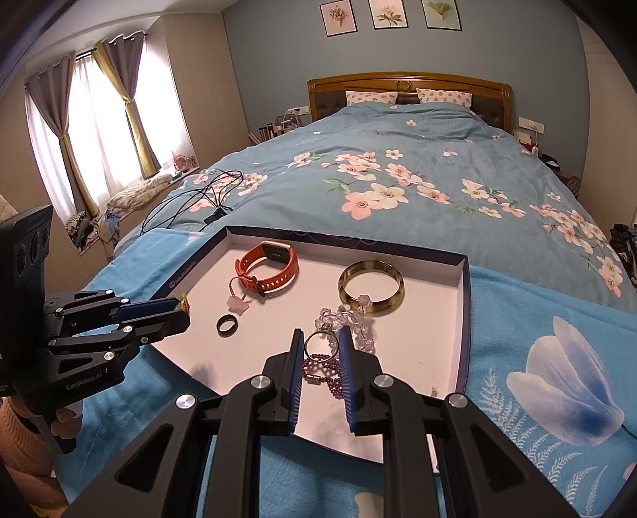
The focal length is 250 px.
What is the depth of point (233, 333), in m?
0.214
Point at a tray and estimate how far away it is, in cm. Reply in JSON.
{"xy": [421, 338], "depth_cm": 18.1}
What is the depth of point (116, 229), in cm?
148.0
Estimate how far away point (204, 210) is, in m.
0.713
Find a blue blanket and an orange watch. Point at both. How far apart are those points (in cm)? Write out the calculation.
Blue blanket: pixel (527, 326), depth ≈ 15.8 cm
Orange watch: pixel (279, 252), depth ≈ 26.7 cm
Offset in the image plane ≈ 24.3 cm
Depth offset = 26.7 − 15.8 = 10.9 cm
Straight-line distance = √(offset in the image plane² + depth offset²) = √(24.3² + 10.9²) = 26.6 cm
